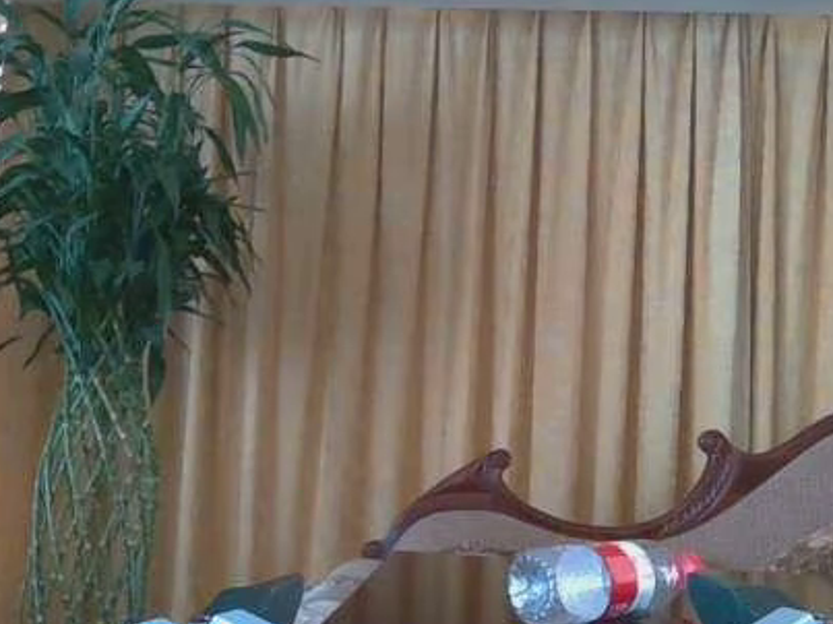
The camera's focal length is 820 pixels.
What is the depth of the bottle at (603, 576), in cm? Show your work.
Real size ~ 6.3 cm
Endpoints: (601, 541), (607, 619)
Apparent size = sqrt((607 - 601)**2 + (619 - 541)**2) = 78 px
Distance = focal length * real size / apparent size = 820 * 6.3 / 78 = 66.2 cm
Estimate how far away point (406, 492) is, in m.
2.657
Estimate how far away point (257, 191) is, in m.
2.689
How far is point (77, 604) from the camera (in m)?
2.118
